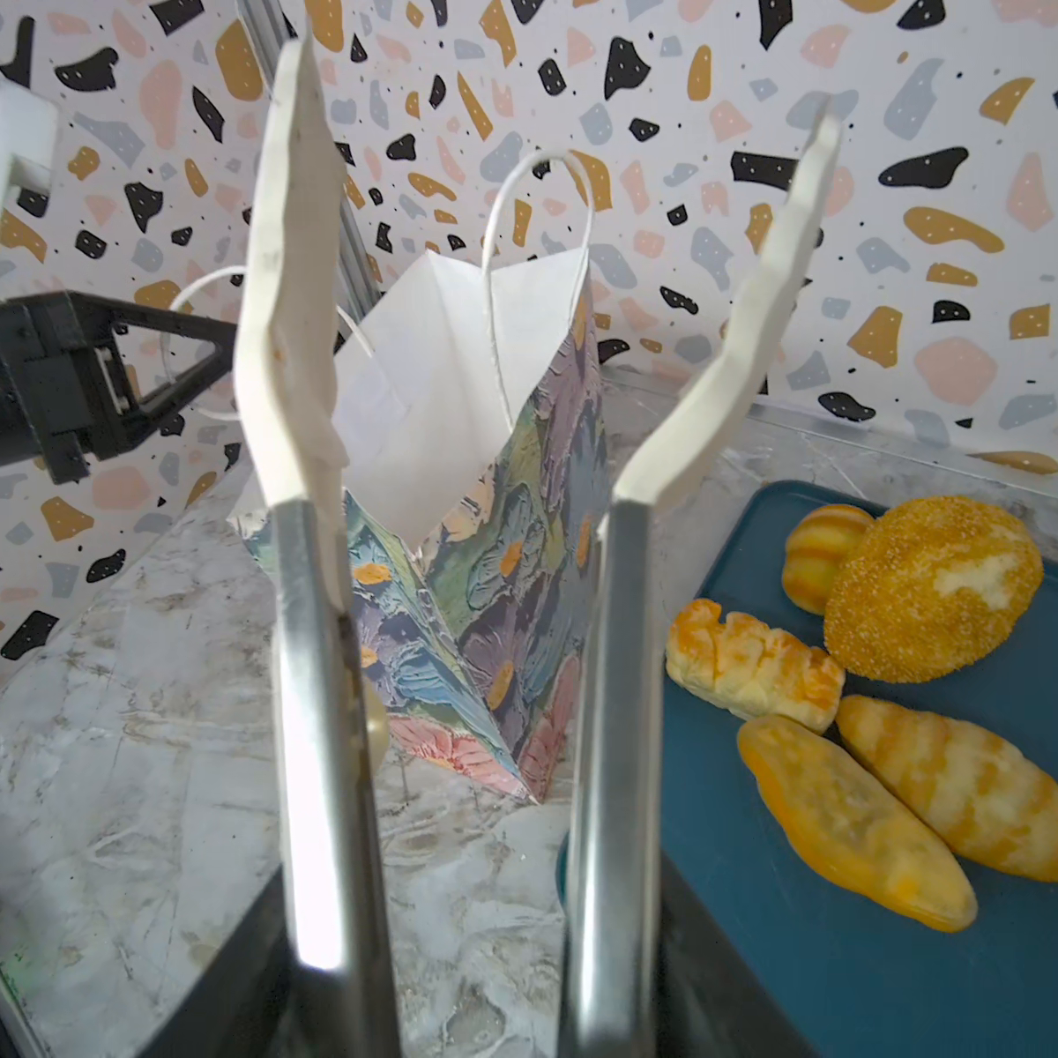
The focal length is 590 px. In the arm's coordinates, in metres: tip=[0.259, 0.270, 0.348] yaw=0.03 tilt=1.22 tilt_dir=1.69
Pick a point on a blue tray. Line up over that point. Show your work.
Blue tray: at (1016, 962)
Where the gripper would land: (599, 1032)
Offset right in the image ≈ 0.223 m
Offset up in the image ≈ 0.022 m
Image right, in the arm's axes = (cos(yaw), sin(yaw)) = (cos(0.03), sin(0.03)) = (1.000, 0.030)
Image up, in the arm's axes = (-sin(yaw), cos(yaw)) = (-0.030, 1.000)
Move = offset right × image right + offset up × image up = 0.223 × (1.000, 0.030) + 0.022 × (-0.030, 1.000) = (0.222, 0.029) m
Goal = tip + move = (0.259, 0.270) + (0.222, 0.029) = (0.481, 0.299) m
Length of the move = √(0.222² + 0.029²) = 0.224 m
Lined up already (within 0.02 m)? 0.224 ≥ 0.02, so no
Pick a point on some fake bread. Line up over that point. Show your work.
Fake bread: at (930, 592)
Where the gripper would land: (599, 1032)
Offset right in the image ≈ 0.235 m
Offset up in the image ≈ 0.188 m
Image right, in the arm's axes = (cos(yaw), sin(yaw)) = (cos(0.03), sin(0.03)) = (1.000, 0.030)
Image up, in the arm's axes = (-sin(yaw), cos(yaw)) = (-0.030, 1.000)
Move = offset right × image right + offset up × image up = 0.235 × (1.000, 0.030) + 0.188 × (-0.030, 1.000) = (0.229, 0.195) m
Goal = tip + move = (0.259, 0.270) + (0.229, 0.195) = (0.488, 0.465) m
Length of the move = √(0.229² + 0.195²) = 0.301 m
Lined up already (within 0.02 m)? 0.301 ≥ 0.02, so no
